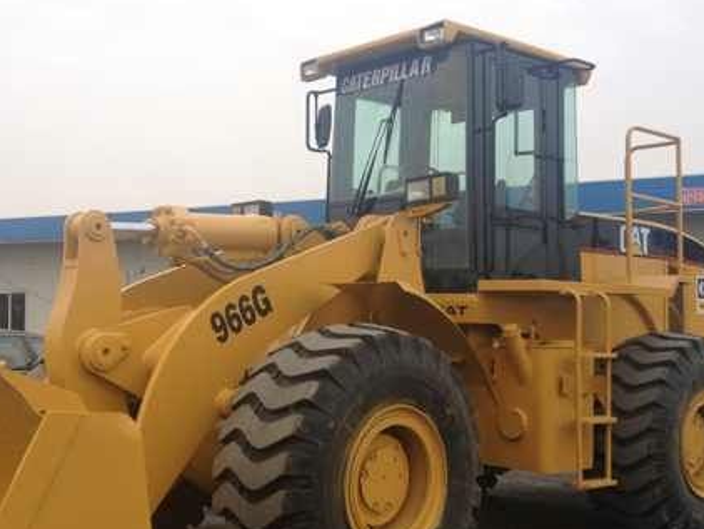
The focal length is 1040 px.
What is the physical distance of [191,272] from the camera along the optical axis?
5.86 metres

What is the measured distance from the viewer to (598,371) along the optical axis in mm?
6461

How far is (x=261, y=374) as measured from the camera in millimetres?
4426

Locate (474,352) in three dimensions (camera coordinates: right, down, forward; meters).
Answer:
(0.70, 0.51, 6.01)

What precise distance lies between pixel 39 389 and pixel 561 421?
3.29 metres

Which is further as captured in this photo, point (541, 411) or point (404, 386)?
point (541, 411)

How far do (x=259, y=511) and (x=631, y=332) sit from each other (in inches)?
145

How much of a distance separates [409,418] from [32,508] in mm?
2020

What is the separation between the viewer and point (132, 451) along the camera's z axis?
3.60 m

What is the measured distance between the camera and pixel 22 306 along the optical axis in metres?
23.7

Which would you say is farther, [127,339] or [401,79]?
[401,79]

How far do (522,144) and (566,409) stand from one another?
67.9 inches

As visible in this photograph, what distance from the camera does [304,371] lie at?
4394mm

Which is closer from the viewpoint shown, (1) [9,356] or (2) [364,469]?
(2) [364,469]

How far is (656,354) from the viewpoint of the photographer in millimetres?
6578

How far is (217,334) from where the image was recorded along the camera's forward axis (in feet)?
15.1

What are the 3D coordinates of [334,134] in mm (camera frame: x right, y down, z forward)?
(-119, -864, 6987)

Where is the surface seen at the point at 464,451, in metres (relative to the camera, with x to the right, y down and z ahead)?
(0.54, 0.90, 5.01)

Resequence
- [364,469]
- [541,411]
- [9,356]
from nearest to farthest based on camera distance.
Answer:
[364,469] → [541,411] → [9,356]

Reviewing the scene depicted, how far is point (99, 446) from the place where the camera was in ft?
11.5

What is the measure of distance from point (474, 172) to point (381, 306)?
1.20 metres

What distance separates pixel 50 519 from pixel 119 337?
54.1 inches

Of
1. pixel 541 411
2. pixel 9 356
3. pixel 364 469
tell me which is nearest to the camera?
pixel 364 469
